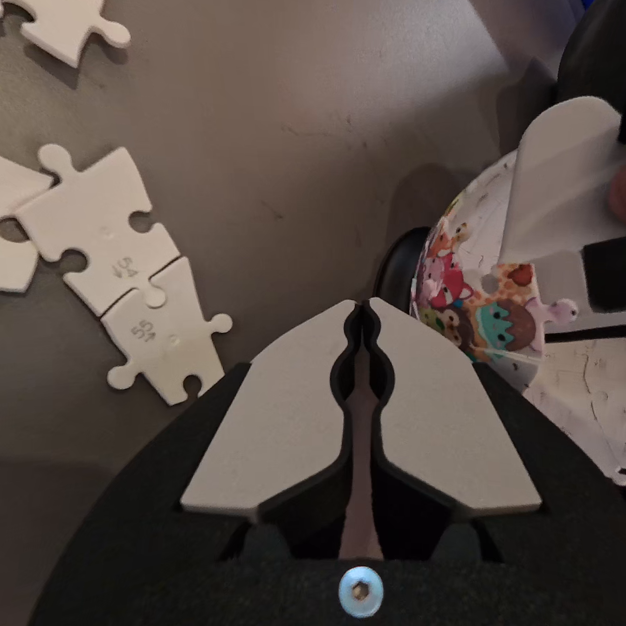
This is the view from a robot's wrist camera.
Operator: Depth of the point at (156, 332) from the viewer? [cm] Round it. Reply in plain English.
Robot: The range from the camera to the point at (156, 332) is 11 cm.
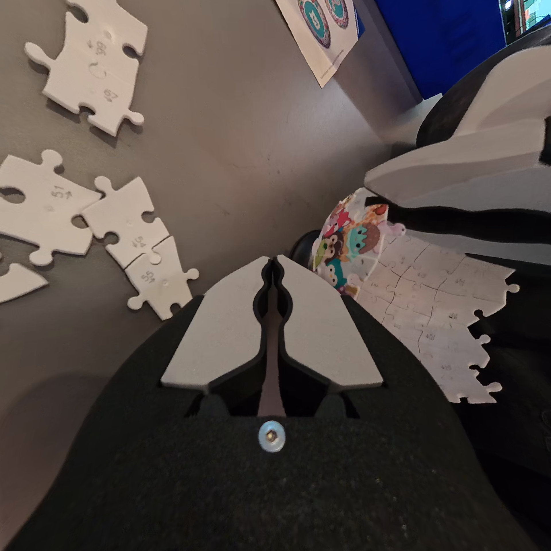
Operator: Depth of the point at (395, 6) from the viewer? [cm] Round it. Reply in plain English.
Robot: The range from the camera to the point at (395, 6) is 29 cm.
